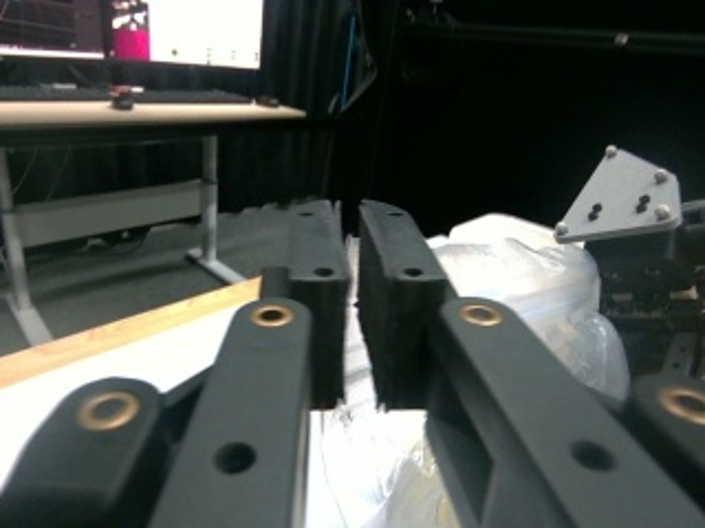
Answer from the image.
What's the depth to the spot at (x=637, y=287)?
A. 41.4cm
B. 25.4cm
B.
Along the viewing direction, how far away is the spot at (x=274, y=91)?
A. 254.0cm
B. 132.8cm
A.
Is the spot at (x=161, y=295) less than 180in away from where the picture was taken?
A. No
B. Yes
B.
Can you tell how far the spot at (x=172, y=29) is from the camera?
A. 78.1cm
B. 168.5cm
B.
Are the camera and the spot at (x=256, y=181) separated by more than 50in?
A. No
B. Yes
B.
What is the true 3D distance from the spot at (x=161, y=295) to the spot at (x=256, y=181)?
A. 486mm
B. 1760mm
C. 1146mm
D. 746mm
C.
